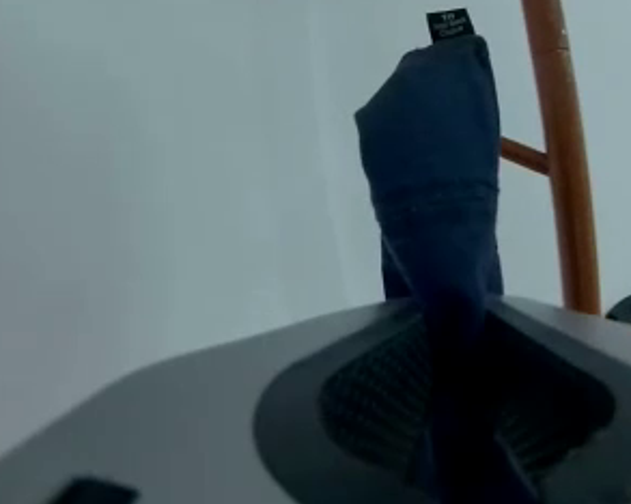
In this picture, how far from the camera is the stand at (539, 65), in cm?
16.3

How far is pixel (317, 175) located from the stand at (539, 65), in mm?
591

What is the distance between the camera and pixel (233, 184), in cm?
53.8

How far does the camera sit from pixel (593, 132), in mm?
551

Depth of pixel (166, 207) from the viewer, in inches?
16.2

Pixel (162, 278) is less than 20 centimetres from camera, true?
no

